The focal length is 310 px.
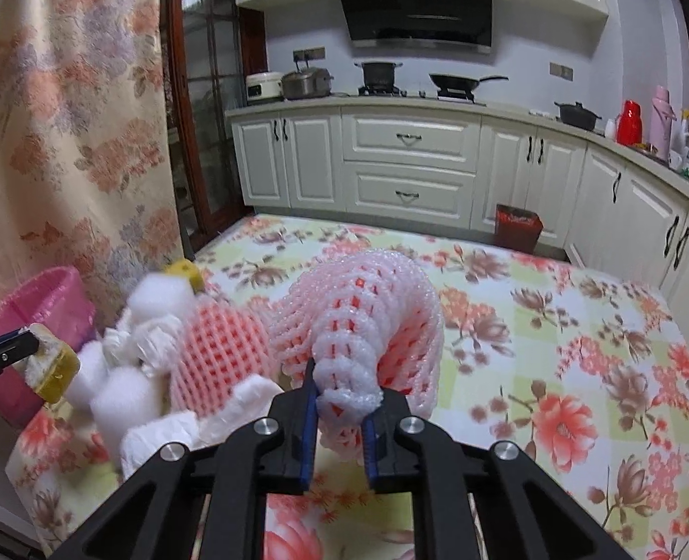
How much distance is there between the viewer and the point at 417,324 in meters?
0.135

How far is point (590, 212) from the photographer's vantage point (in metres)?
1.098

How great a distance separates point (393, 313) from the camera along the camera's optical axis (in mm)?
117

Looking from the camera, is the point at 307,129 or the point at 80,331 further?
the point at 307,129

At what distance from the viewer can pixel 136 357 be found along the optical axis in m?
0.257

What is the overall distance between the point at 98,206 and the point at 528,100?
7.154ft

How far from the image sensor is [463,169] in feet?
4.714

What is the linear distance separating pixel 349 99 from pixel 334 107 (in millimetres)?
104

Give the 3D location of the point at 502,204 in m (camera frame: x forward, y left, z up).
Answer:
(1.448, -0.836, 0.408)

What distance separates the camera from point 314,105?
1.510 metres

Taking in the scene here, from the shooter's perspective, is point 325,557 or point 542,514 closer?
point 542,514

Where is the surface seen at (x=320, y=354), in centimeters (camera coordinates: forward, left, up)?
(9.9, 0.8, -2.4)

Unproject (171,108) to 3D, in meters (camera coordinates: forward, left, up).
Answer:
(1.466, 1.060, 1.072)

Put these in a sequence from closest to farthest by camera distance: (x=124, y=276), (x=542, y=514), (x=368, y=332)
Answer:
(x=542, y=514)
(x=368, y=332)
(x=124, y=276)

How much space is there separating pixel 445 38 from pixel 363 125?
847 mm

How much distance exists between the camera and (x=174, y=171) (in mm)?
1714

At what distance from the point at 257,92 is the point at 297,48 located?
54.9cm

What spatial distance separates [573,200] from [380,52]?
1498 mm

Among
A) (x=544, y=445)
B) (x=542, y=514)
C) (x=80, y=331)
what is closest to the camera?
(x=542, y=514)

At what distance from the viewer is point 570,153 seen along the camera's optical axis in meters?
1.141

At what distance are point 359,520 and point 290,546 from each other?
51 millimetres

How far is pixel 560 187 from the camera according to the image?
1.260 meters

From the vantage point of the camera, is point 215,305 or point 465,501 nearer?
point 465,501
